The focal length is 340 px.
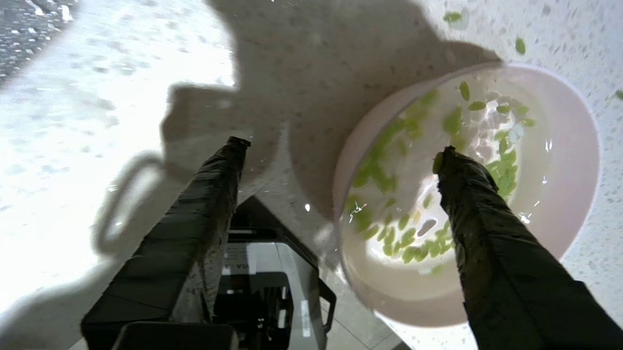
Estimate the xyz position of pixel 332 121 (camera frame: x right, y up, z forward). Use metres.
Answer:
(0.011, 0.028, 0.177)

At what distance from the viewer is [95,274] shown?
0.166 meters

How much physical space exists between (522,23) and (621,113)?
10.7cm

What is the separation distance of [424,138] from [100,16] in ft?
0.493

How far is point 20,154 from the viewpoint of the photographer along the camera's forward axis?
0.140 meters

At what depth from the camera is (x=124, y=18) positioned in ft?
0.442

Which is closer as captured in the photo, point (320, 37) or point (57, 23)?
point (57, 23)

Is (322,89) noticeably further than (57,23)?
Yes

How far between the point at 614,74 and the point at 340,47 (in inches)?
7.08

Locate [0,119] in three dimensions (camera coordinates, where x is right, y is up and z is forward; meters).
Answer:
(-0.125, 0.022, 0.133)

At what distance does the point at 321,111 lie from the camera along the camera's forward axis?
17.3cm

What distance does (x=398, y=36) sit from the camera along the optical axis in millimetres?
170

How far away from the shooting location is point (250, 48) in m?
0.153

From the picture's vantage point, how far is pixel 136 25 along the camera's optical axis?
0.137 metres

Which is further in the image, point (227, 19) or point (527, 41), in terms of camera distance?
point (527, 41)

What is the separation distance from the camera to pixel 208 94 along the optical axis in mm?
154

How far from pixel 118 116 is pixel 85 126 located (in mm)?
14

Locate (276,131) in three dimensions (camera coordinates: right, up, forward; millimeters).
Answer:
(-18, 22, 170)

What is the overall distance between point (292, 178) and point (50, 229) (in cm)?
11.6

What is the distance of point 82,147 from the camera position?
14.6 cm

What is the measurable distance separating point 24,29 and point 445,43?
184 mm
